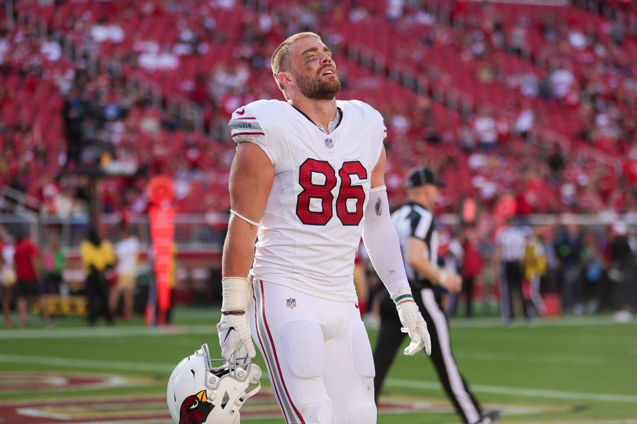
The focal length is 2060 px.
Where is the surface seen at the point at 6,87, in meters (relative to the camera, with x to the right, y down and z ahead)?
(-7.67, -3.06, 50.62)

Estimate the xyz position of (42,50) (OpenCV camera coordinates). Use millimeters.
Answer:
(-7083, -4147, 52812)

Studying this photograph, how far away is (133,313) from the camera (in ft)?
146

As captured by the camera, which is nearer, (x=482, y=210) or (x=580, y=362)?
(x=580, y=362)

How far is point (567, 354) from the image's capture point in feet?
88.7

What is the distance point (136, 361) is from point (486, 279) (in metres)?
25.3

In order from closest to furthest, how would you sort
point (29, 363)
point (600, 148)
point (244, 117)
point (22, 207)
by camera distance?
point (244, 117) → point (29, 363) → point (22, 207) → point (600, 148)

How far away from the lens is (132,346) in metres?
29.2

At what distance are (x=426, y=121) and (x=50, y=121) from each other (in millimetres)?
14531

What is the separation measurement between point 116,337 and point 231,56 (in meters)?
27.5

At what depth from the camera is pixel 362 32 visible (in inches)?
2672

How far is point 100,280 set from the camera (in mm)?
38781

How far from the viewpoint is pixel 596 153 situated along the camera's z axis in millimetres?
61937

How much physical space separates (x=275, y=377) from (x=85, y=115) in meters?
39.9

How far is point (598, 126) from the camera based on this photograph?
212 ft

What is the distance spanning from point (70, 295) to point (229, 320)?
34.6 m

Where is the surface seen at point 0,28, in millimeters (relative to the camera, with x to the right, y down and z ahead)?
(-8250, -4783, 53437)

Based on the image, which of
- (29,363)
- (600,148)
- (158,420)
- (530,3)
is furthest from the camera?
(530,3)

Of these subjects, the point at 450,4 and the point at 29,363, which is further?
the point at 450,4

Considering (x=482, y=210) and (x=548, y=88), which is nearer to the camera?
(x=482, y=210)

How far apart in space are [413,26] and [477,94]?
529cm

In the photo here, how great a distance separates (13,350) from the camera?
92.9 ft

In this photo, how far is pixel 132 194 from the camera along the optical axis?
46.6 metres
